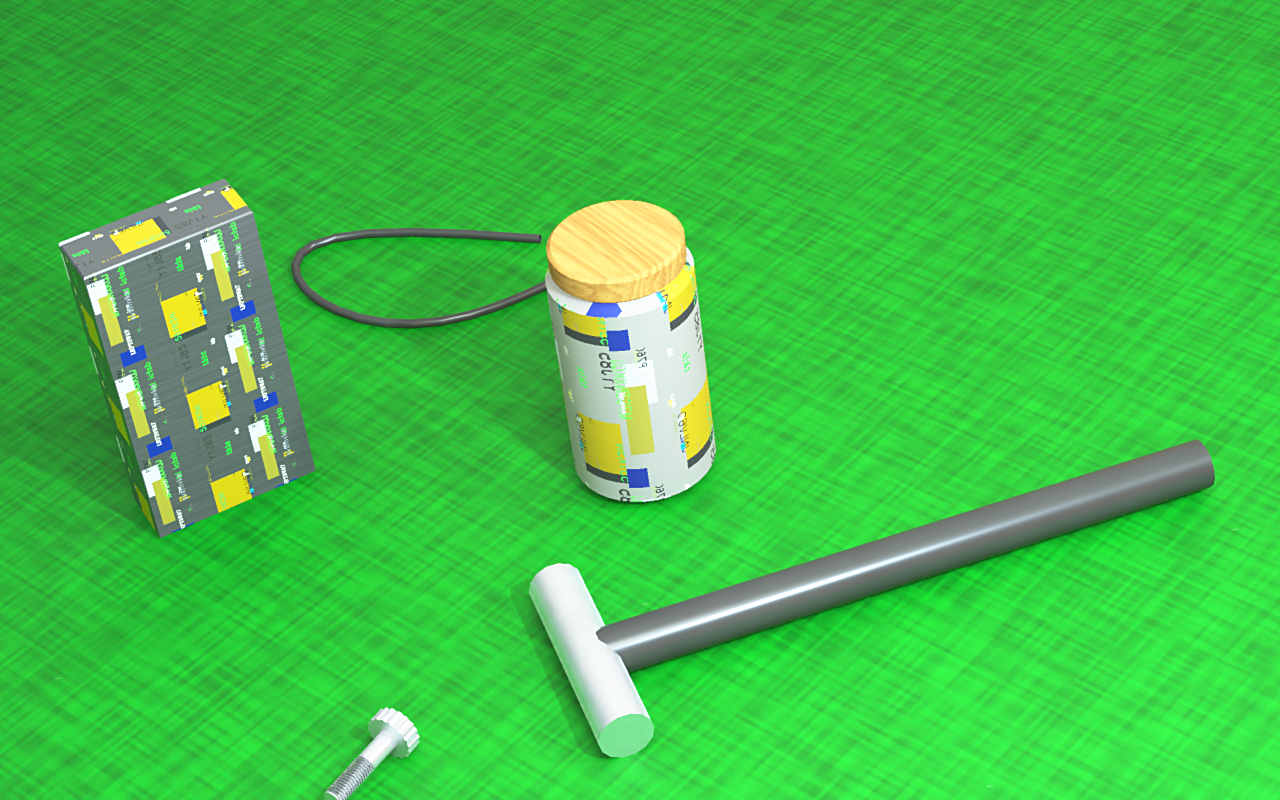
**Question:** If you measured straight from the bolt at (x=385, y=742) to the jar at (x=630, y=350) with a ruler, what would you get?
A. 0.2 m
B. 0.9 m
C. 0.6 m
D. 0.4 m
**Answer:** A. 0.2 m

**Question:** Farther one, the point at (x=541, y=264) or the hammer at (x=829, y=582)?
A. the hammer at (x=829, y=582)
B. the point at (x=541, y=264)
**Answer:** B. the point at (x=541, y=264)

**Question:** Camera distance of the jar at (x=630, y=350)?
A. 0.7 m
B. 1.3 m
**Answer:** B. 1.3 m

